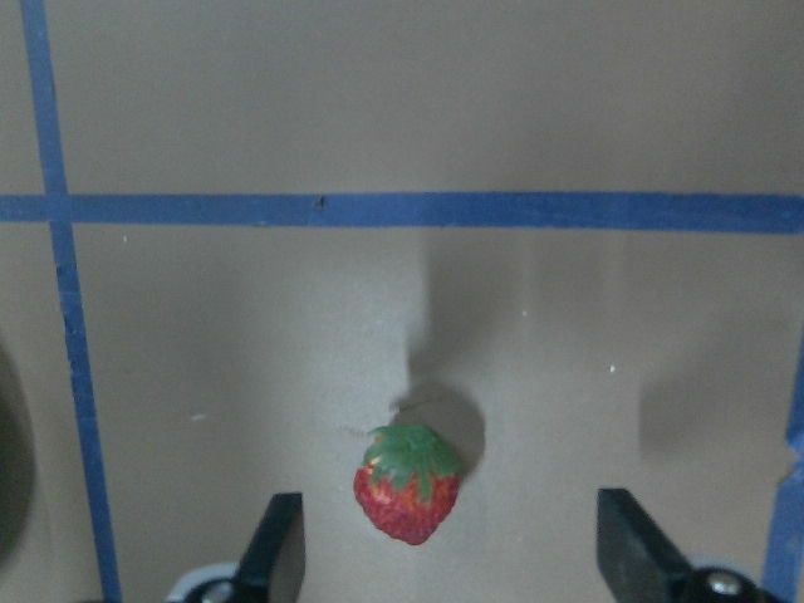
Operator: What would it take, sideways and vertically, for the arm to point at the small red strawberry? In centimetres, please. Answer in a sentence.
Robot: The end effector points straight at the small red strawberry after shifting 1.1 centimetres left and 0.6 centimetres up.
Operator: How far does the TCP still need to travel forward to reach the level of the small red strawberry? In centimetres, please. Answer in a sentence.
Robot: Only counting the approach direction, the small red strawberry is forward of the fingertip plane by 0.7 centimetres.
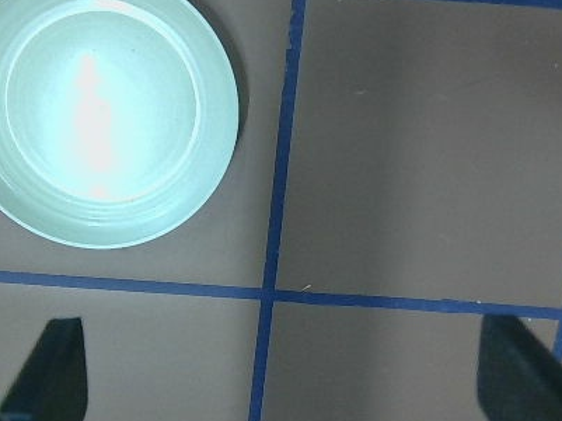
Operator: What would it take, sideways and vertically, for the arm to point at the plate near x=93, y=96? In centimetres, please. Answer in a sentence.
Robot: The end effector points straight at the plate after shifting 11.9 centimetres left and 2.7 centimetres up.
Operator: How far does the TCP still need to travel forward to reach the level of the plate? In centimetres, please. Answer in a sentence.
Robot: Only counting the approach direction, the plate is forward of the fingertip plane by 31.5 centimetres.
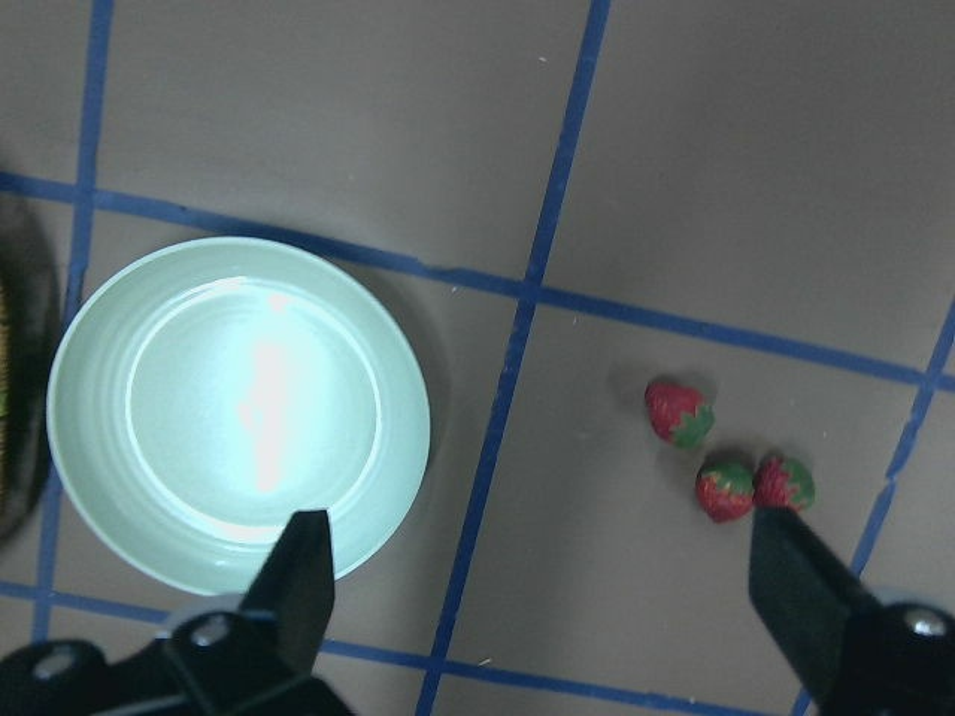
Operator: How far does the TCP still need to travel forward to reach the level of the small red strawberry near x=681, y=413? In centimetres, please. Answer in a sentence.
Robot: Only counting the approach direction, the small red strawberry near x=681, y=413 is forward of the fingertip plane by 21.3 centimetres.
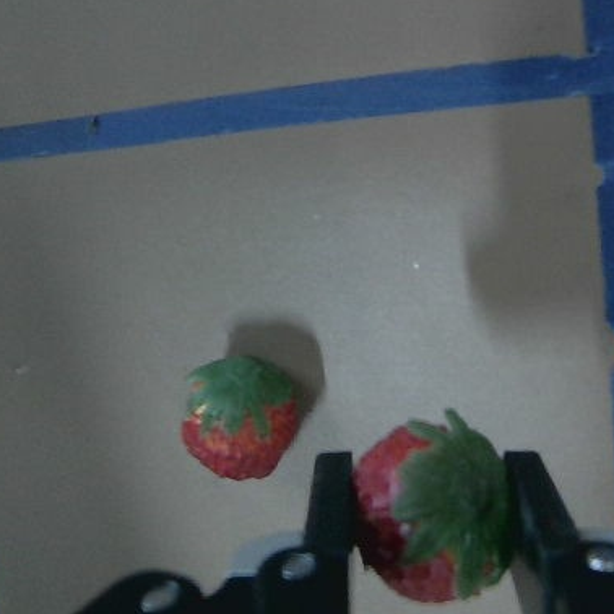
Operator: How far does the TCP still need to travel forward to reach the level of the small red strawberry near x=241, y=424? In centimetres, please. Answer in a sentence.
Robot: Only counting the approach direction, the small red strawberry near x=241, y=424 is forward of the fingertip plane by 3.6 centimetres.
